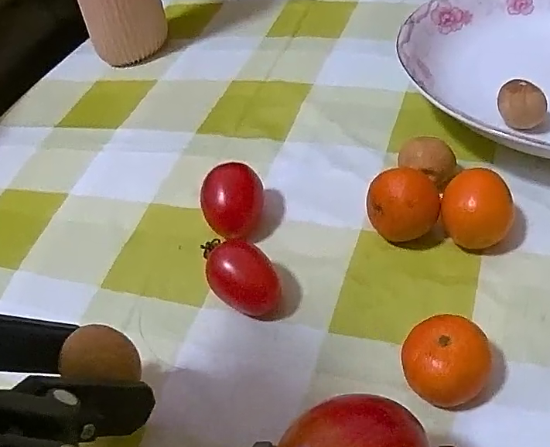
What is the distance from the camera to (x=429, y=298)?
9.08 inches

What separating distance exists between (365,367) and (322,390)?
0.061 feet

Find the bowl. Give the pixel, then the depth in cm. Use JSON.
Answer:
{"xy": [448, 43], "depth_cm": 33.6}

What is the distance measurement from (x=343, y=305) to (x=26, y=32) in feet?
1.30

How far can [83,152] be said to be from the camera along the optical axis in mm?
349

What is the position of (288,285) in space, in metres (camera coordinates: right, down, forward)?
(0.006, 0.027, 0.250)

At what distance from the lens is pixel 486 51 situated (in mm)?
335

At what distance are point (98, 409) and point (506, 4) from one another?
345mm

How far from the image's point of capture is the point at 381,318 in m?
0.23

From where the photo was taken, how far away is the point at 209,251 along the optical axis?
248 mm

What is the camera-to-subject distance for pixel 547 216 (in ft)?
0.81

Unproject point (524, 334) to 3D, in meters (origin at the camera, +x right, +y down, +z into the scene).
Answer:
(0.098, 0.042, 0.210)

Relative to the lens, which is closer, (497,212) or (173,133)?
(497,212)

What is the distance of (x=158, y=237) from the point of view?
284 millimetres

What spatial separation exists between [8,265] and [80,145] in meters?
0.10

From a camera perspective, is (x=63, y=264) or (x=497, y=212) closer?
(x=497, y=212)

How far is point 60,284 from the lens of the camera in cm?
27.4

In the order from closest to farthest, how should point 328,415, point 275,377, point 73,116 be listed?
point 328,415, point 275,377, point 73,116
